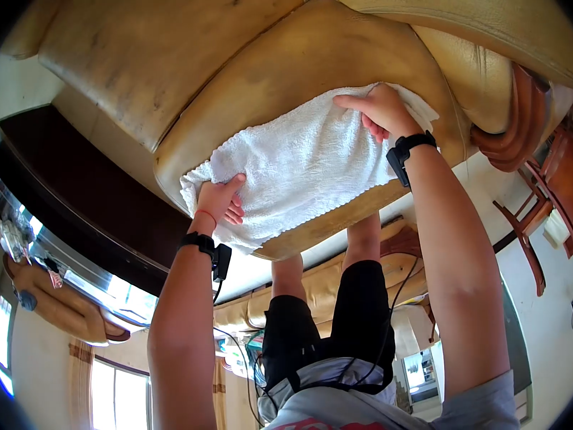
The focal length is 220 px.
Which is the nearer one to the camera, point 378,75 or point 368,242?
point 378,75

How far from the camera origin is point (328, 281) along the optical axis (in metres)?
1.39

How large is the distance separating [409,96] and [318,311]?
132.3 centimetres

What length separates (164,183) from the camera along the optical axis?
0.44 meters

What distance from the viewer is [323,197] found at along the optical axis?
0.47m

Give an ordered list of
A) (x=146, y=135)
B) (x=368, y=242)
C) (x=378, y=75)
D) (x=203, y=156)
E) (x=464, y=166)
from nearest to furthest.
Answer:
(x=378, y=75) < (x=203, y=156) < (x=146, y=135) < (x=368, y=242) < (x=464, y=166)

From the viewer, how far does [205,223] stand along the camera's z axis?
38.2 cm

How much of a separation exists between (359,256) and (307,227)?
213mm

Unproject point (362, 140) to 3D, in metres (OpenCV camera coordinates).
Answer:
(0.142, -0.140, 0.380)

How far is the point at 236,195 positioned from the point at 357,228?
45.2 centimetres

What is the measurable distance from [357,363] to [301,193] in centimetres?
43.9

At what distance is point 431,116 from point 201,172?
461 millimetres

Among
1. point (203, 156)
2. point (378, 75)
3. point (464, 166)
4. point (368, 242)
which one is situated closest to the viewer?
point (378, 75)

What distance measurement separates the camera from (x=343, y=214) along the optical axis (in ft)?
1.75

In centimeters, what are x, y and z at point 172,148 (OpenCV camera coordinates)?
(-24.0, -13.8, 40.1)

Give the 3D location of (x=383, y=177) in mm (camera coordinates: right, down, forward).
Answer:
(205, -80, 432)

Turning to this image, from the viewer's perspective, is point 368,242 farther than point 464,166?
No

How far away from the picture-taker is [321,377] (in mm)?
428

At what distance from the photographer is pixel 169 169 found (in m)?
0.42

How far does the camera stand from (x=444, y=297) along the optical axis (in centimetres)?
17.2

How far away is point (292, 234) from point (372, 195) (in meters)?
0.23

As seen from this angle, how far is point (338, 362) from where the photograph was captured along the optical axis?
1.488 feet

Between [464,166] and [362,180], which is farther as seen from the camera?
[464,166]
